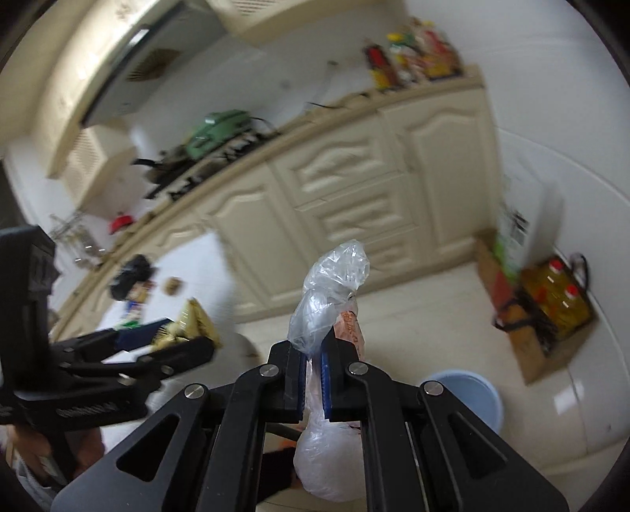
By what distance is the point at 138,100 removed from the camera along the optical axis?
3.346 feet

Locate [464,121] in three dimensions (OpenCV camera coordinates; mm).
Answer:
(530, -472, 609)

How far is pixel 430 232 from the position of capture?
90.4 cm

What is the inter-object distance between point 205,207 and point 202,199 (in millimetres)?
40

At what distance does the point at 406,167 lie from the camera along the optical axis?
2.481ft

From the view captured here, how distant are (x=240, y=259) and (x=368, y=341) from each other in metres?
0.67

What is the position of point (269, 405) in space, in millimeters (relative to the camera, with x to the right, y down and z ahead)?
(-14, 50, 71)

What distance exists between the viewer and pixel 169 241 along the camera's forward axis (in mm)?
1059

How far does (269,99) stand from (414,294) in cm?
128.4

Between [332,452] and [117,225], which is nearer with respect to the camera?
[332,452]

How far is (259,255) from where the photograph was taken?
1057mm

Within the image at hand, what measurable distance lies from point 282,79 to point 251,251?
973 millimetres

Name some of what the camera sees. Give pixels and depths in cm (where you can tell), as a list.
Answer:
- clear plastic bag (330, 283)
- bin (470, 388): 44.7 cm

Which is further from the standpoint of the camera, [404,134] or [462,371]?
[404,134]

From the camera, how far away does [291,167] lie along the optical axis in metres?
0.81

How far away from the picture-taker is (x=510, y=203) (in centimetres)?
53.7

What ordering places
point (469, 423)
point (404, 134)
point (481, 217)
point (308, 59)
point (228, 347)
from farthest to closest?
point (308, 59) → point (481, 217) → point (404, 134) → point (228, 347) → point (469, 423)

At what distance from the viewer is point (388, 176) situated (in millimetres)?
786
